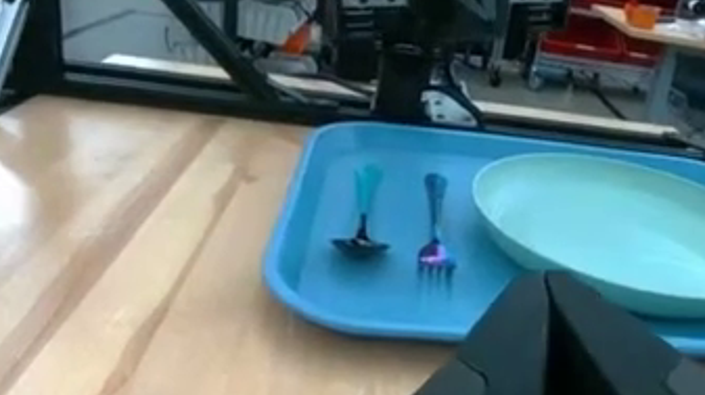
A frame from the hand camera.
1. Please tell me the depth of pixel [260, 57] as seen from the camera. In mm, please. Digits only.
2864
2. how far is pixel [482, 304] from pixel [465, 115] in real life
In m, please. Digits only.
0.33
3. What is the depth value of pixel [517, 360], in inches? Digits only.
3
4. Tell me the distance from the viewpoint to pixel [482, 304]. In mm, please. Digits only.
418
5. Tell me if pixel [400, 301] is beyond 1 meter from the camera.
No
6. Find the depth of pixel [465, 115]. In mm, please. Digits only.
713
